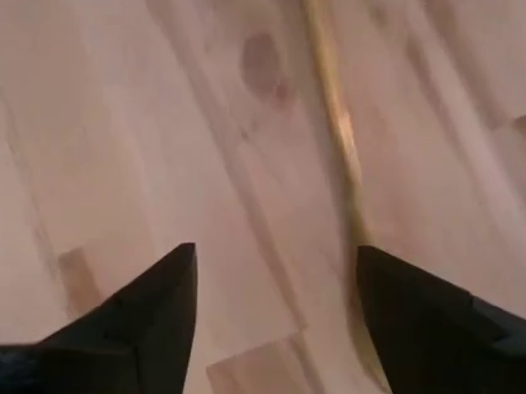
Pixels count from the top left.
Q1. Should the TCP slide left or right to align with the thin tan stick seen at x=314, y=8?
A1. right

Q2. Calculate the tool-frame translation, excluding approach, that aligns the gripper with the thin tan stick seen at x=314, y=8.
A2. right 15mm; up 67mm

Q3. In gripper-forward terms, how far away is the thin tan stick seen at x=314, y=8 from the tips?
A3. 84mm

